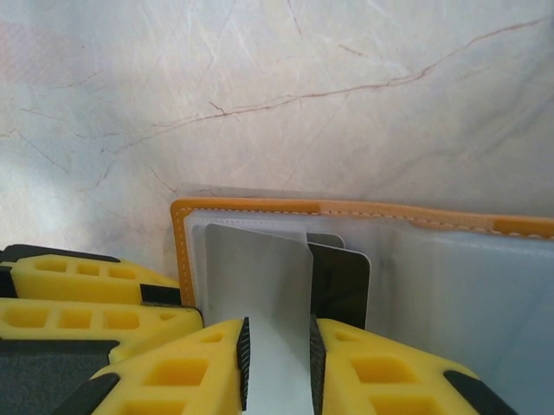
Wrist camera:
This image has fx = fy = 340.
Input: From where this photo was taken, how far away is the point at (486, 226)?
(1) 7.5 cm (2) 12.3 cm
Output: (1)
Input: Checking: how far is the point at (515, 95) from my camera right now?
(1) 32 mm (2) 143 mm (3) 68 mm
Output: (3)
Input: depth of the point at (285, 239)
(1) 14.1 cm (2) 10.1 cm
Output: (2)
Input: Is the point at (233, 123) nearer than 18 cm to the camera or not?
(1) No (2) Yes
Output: (2)
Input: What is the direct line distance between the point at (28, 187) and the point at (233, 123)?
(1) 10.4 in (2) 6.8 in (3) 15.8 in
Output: (2)
